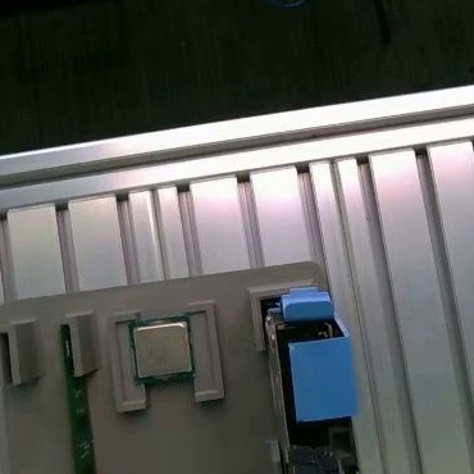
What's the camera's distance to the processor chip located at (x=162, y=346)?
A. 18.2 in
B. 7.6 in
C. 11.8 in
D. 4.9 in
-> C
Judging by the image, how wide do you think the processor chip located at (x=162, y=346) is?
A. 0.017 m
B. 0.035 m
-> B
